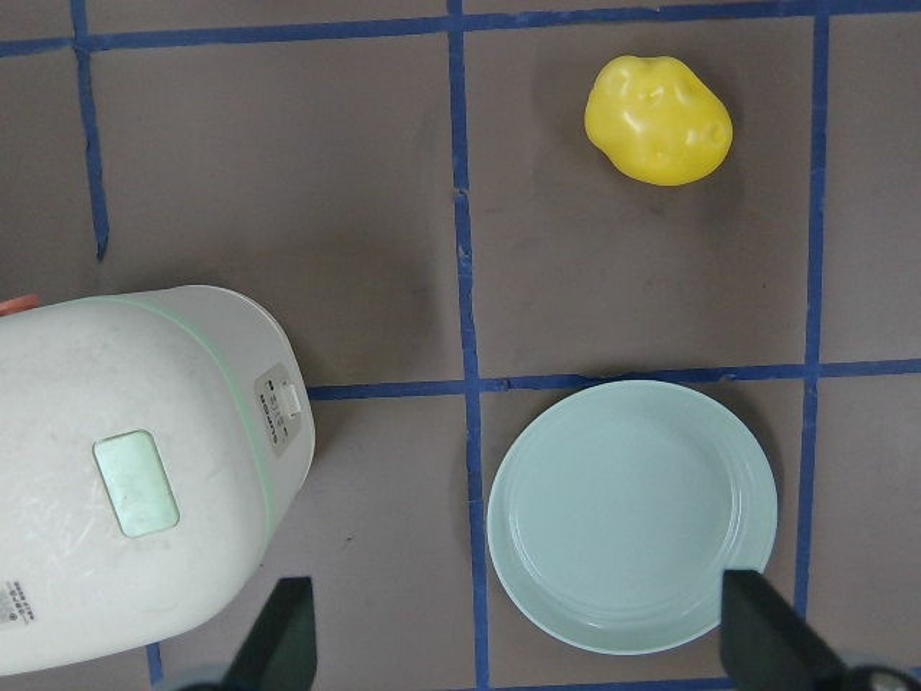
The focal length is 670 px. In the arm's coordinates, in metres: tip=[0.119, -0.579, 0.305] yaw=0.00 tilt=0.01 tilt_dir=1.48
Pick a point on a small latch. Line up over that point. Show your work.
Small latch: at (289, 400)
Where the gripper would land: (481, 383)
Offset right in the image ≈ -0.114 m
Offset up in the image ≈ 0.005 m, after correcting for the viewing angle (in raw pixels, the point is below the landing spot)
Image right, in the arm's axes = (cos(yaw), sin(yaw)) = (cos(0.00), sin(0.00)) = (1.000, 0.000)
Image up, in the arm's axes = (-sin(yaw), cos(yaw)) = (0.000, 1.000)
Move = offset right × image right + offset up × image up = -0.114 × (1.000, 0.000) + 0.005 × (0.000, 1.000) = (-0.114, 0.005) m
Goal = tip + move = (0.119, -0.579) + (-0.114, 0.005) = (0.005, -0.574) m
Distance to move = √((-0.114)² + 0.005²) = 0.114 m
Lined up already (within 0.02 m)? 0.114 ≥ 0.02, so no
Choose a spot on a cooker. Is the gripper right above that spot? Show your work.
Cooker: at (131, 504)
Where the gripper would land: (481, 383)
Offset right in the image ≈ -0.155 m
Offset up in the image ≈ -0.020 m
Image right, in the arm's axes = (cos(yaw), sin(yaw)) = (cos(0.00), sin(0.00)) = (1.000, 0.000)
Image up, in the arm's axes = (-sin(yaw), cos(yaw)) = (0.000, 1.000)
Move = offset right × image right + offset up × image up = -0.155 × (1.000, 0.000) + (-0.020) × (0.000, 1.000) = (-0.155, -0.020) m
Goal = tip + move = (0.119, -0.579) + (-0.155, -0.020) = (-0.036, -0.599) m
Distance to move = √((-0.155)² + (-0.020)²) = 0.156 m
Lined up (within 0.02 m)? 0.156 ≥ 0.02, so no
